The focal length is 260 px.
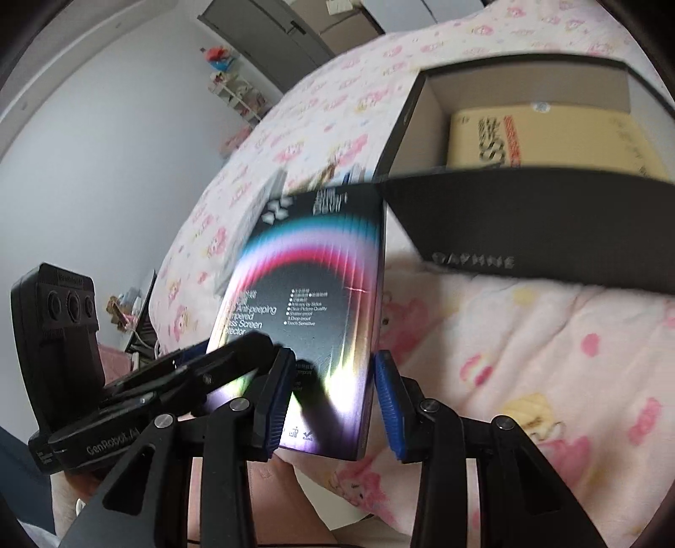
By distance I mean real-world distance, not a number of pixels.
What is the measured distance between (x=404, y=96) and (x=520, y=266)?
1.440 ft

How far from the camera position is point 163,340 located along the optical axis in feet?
1.871

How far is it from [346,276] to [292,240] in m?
0.052

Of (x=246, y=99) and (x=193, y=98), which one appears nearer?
(x=193, y=98)

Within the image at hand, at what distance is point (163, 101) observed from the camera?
1.545m

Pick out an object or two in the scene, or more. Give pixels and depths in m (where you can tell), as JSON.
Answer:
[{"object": "dark screen protector box", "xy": [312, 287], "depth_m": 0.146}, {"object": "black open container", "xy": [527, 236], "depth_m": 0.134}, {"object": "cream flat pack", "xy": [549, 139]}]

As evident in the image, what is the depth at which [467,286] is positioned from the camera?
7.76 inches

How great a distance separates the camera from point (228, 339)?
0.147 m

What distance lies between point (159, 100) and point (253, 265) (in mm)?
2688

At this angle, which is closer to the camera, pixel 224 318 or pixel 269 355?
pixel 269 355

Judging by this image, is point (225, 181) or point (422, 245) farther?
point (225, 181)

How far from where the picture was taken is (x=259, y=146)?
78.9 cm

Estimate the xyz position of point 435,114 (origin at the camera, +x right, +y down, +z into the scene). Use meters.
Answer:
(0.124, -0.213, 0.249)

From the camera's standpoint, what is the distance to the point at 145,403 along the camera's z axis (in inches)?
2.85

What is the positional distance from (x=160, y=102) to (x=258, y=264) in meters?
2.676

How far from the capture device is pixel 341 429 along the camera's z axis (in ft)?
0.349

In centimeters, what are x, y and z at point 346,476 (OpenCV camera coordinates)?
(1.2, 16.7, 18.8)

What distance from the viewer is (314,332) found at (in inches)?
5.19
